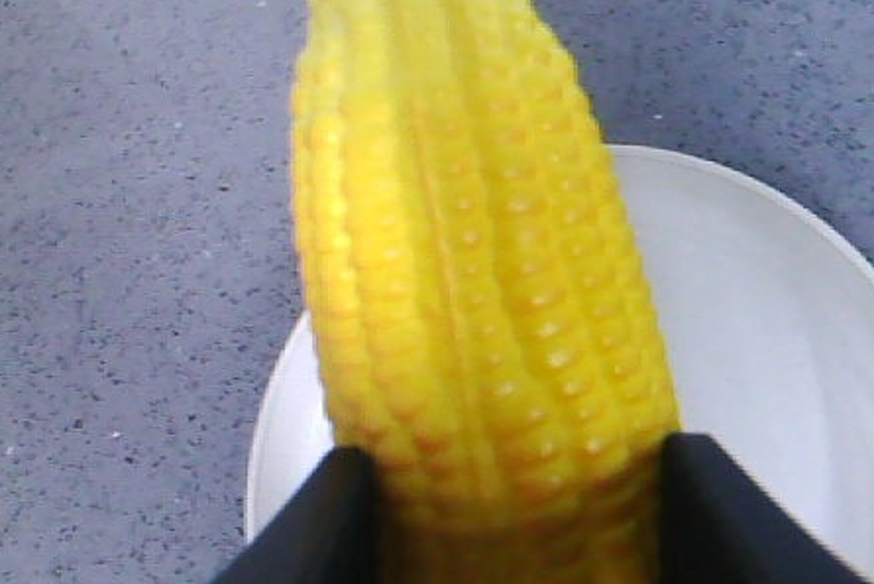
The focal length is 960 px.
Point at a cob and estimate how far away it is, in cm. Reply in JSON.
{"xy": [468, 303], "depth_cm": 10.7}
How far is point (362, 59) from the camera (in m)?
0.109
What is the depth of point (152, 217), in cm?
34.7
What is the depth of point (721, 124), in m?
0.315
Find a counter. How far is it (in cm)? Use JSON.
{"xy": [105, 126], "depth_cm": 36.0}
